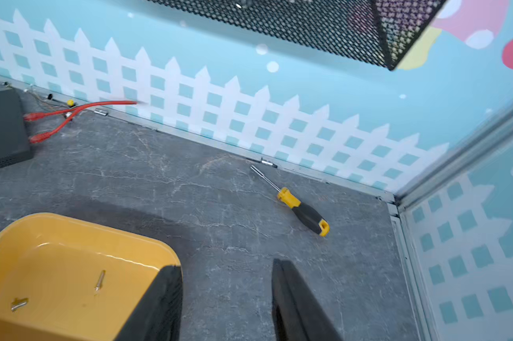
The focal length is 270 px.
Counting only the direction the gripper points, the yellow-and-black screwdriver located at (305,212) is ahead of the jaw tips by 0.330 meters.
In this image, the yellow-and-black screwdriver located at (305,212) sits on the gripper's right.
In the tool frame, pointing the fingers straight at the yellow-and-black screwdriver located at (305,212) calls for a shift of 0.146 meters right and 0.265 meters down.
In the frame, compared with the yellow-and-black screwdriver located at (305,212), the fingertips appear lower.
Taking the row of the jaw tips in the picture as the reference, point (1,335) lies below it.
